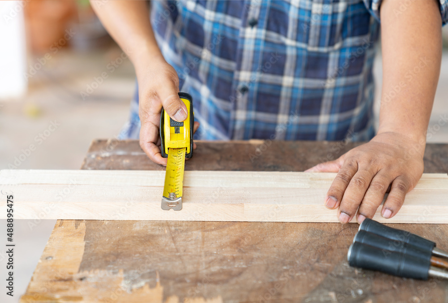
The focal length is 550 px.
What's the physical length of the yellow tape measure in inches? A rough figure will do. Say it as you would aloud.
Five inches.
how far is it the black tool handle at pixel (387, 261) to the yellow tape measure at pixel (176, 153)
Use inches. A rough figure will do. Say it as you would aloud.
Eleven inches.
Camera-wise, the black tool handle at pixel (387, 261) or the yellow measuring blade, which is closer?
The black tool handle.
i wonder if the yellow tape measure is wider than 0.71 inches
Yes.
